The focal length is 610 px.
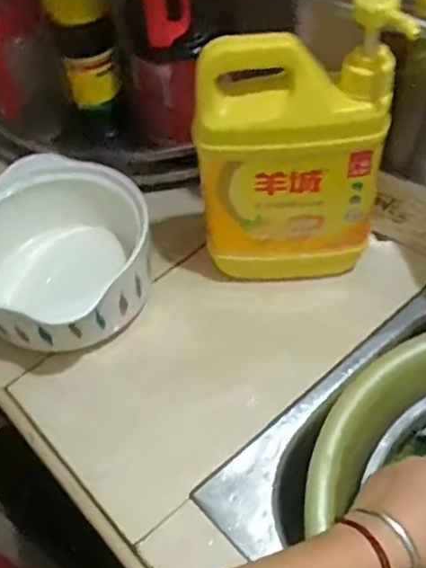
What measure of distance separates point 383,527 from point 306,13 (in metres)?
0.406

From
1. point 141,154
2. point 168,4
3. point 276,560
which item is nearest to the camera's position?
point 276,560

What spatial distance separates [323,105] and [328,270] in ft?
0.641

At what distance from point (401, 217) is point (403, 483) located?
26.0cm

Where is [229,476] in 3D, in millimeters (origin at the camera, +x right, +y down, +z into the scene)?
(13, 153, 477)

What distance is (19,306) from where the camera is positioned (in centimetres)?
59.7

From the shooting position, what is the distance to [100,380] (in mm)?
548

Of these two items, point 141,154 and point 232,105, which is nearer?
point 232,105

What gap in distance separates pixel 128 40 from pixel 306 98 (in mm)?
273

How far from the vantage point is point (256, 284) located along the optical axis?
1.951 feet

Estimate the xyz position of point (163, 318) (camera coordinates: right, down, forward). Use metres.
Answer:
(-0.047, 0.033, 0.577)

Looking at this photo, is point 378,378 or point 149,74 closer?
point 378,378

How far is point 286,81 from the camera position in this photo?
445 millimetres

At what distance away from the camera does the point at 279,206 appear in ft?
1.672

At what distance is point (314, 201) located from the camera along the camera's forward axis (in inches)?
19.90

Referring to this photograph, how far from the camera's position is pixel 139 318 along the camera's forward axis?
1.895 ft

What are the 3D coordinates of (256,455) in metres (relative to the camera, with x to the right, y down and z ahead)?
(0.035, 0.138, 0.486)

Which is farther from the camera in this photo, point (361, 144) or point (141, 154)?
point (141, 154)

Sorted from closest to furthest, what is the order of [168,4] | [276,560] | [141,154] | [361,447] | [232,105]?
1. [276,560]
2. [232,105]
3. [361,447]
4. [168,4]
5. [141,154]

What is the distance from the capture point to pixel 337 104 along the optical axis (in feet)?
1.461

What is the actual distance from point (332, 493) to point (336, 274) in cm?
21.9

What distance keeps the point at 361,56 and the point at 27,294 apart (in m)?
0.369

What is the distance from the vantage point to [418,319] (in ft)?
1.801
